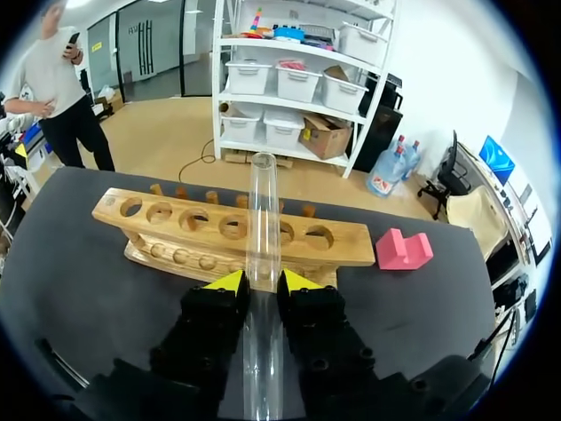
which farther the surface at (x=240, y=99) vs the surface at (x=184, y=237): the surface at (x=240, y=99)
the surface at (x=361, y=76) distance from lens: 126.0 cm
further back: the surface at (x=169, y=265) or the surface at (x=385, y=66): the surface at (x=385, y=66)
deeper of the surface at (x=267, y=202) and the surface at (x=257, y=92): the surface at (x=257, y=92)
